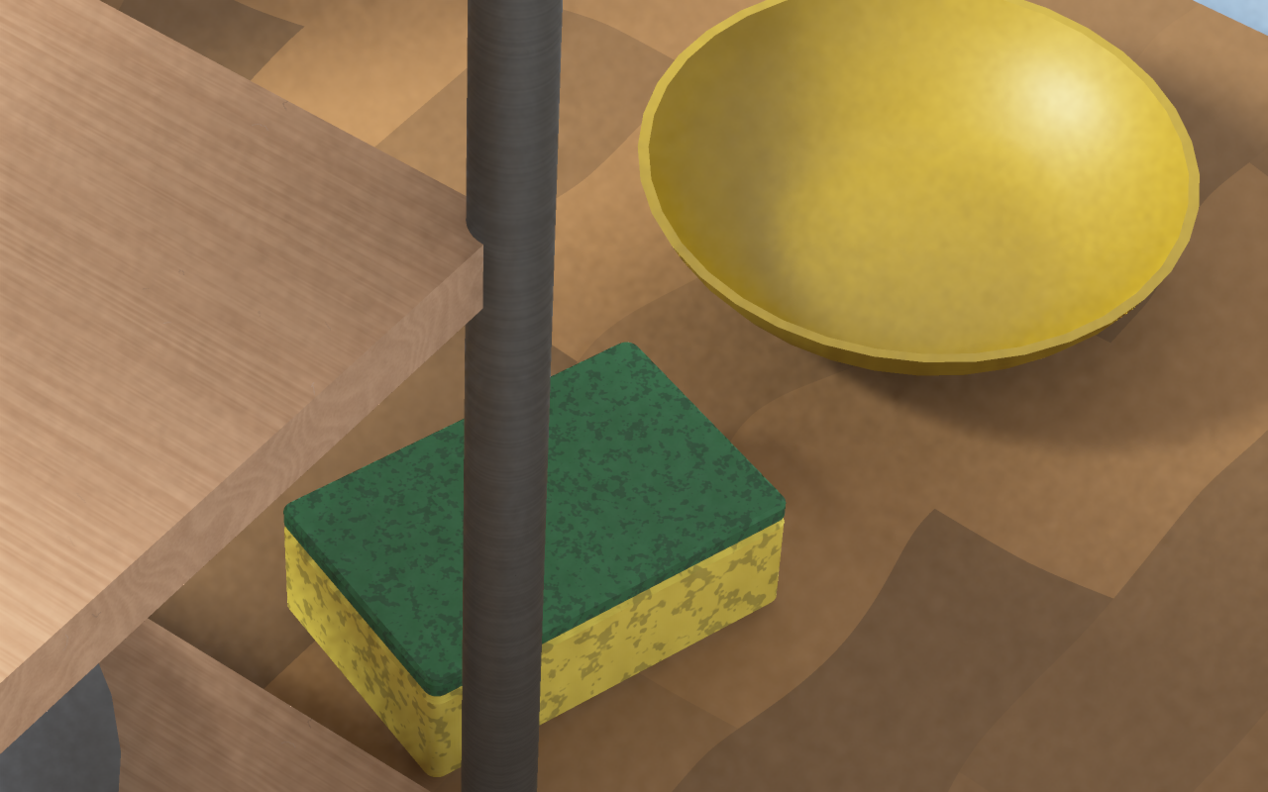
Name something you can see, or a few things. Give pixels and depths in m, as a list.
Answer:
- sponge [615,552]: 0.917 m

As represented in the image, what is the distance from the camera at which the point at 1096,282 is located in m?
1.028

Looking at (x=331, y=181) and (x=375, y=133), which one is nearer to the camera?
(x=331, y=181)

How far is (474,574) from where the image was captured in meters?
0.805

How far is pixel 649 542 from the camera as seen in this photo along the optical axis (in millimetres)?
920

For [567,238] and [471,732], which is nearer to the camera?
[471,732]

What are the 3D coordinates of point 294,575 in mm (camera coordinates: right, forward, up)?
(-85, 935, -45)

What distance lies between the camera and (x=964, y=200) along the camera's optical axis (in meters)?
1.060

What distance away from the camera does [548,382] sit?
0.766m

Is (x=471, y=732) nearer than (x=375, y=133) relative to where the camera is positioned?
Yes

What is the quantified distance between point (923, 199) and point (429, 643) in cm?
24.1

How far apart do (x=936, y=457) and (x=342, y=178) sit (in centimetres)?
29.6

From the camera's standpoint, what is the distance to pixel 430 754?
907mm

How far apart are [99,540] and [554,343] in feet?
1.170

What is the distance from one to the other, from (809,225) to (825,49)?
0.191 ft

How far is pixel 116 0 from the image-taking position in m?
1.112

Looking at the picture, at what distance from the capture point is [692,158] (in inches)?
41.14

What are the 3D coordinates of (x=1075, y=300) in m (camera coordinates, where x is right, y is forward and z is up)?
(0.122, 1.026, 0.026)
